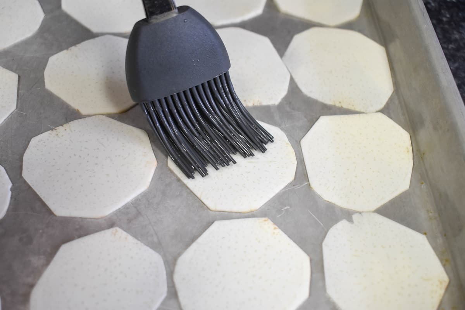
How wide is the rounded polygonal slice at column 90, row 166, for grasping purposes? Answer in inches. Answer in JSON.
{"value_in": 2.2}
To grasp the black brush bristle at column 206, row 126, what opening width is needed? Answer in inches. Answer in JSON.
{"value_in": 1.7}
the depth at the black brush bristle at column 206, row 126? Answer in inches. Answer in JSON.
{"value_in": 11.1}
